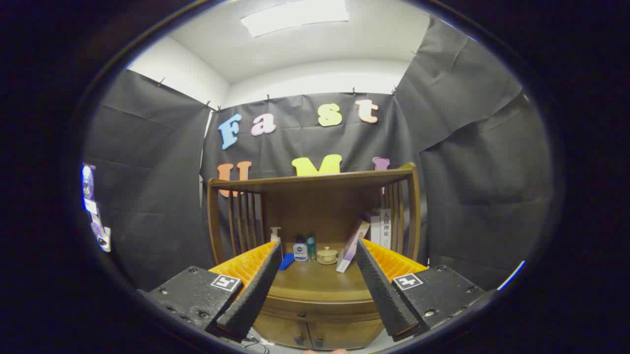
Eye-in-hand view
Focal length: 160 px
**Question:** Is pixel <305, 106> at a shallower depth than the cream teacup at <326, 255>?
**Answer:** No

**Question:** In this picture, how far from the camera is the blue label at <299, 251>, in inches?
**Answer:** 24.2 in

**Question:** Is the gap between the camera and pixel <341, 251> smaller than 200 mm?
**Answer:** No

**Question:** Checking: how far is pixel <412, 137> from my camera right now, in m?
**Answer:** 1.029 m

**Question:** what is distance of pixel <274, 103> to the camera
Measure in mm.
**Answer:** 1249 mm

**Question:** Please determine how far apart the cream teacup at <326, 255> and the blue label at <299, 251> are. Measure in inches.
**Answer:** 5.0 in

